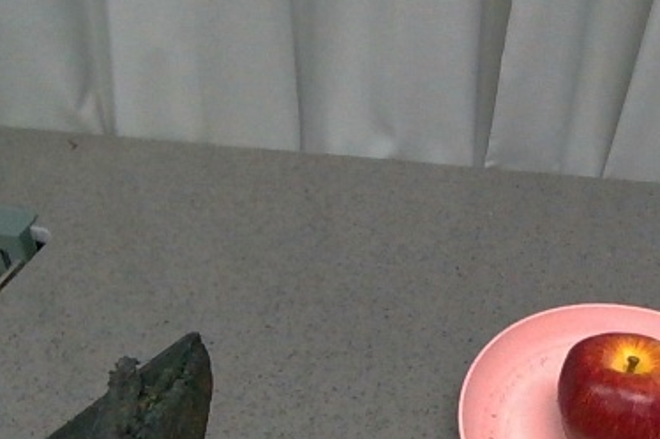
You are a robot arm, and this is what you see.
> If the robot was trying to centre the apple, did its aim overshoot to the right? Answer in JSON.
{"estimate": "no"}
> If this image were split down the middle into two tiles, which tile would hold the apple, right or left? Answer in JSON.
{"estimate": "right"}
